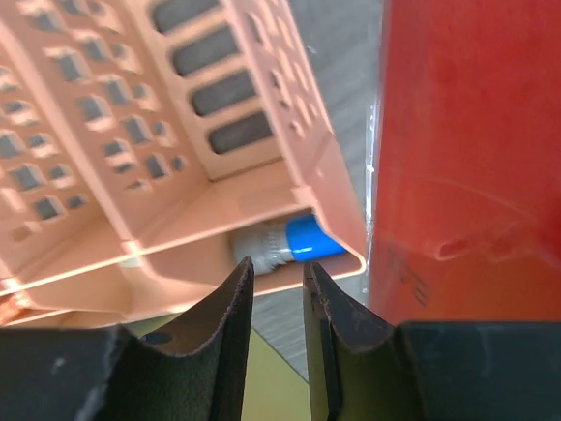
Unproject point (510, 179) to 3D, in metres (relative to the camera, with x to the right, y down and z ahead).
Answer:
(0.123, -0.017, 0.199)

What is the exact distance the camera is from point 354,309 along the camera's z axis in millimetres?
93

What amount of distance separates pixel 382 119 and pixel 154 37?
0.130 metres

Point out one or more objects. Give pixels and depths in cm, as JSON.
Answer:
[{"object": "red folder", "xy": [483, 129], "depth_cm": 19.2}]

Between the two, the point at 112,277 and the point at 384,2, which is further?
the point at 112,277

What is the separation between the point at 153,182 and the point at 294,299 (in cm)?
13.3

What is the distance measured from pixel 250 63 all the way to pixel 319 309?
7.8 centimetres

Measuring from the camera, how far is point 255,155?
0.227 metres

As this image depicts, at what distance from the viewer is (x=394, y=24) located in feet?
0.603

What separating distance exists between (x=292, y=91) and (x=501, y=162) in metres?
0.120

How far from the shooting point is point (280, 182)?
189mm

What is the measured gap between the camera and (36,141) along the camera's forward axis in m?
0.225

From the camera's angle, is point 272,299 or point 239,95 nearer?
point 239,95

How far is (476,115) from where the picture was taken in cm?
19.1

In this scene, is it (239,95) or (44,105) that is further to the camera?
(239,95)

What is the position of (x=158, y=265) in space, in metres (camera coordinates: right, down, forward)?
(-0.057, 0.026, 0.178)

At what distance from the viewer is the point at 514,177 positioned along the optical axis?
0.198 m

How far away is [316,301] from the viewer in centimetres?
10.0
